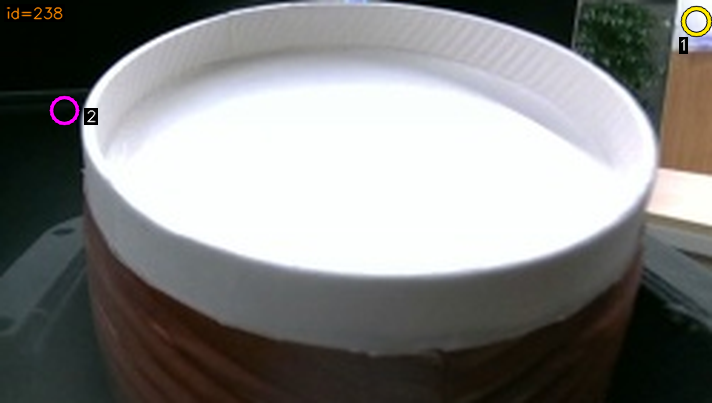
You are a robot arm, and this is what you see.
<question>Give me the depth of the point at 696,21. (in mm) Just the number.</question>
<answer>4311</answer>
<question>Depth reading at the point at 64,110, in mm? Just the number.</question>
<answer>1153</answer>
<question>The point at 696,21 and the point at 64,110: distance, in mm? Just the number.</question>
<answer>4301</answer>
